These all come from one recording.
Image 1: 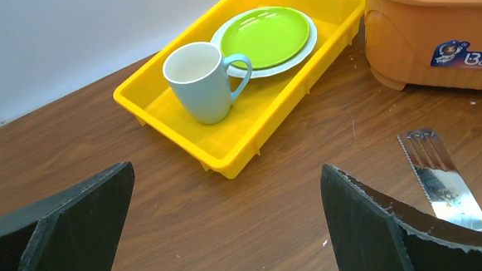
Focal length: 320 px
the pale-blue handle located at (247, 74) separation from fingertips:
0.32 m
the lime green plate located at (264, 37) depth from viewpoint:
0.54 m
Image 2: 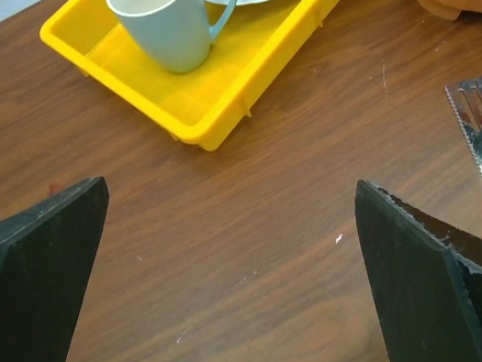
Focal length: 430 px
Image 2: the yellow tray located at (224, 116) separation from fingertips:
0.23 m
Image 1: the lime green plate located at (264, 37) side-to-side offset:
right: 0.05 m
